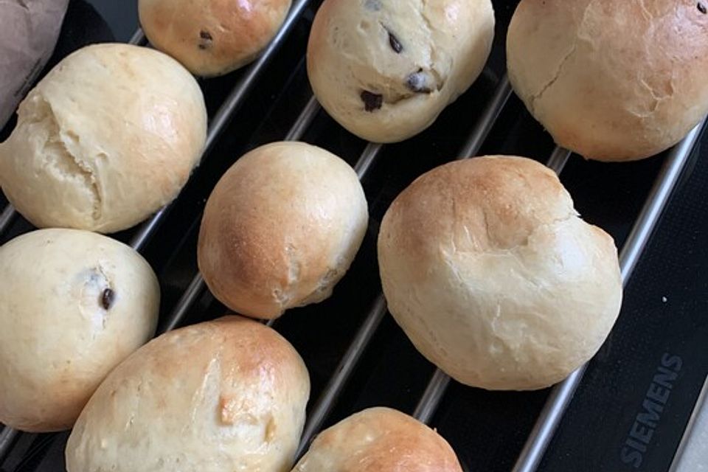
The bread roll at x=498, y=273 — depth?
around 45.4 cm
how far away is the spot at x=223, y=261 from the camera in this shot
around 48.2 cm
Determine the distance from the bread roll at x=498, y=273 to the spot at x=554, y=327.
around 2.7 cm
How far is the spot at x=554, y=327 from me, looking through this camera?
around 45.6 cm
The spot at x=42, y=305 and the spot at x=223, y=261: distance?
around 6.7 cm
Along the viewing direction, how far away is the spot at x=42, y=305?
around 47.8 cm
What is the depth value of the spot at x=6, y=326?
around 47.8 cm
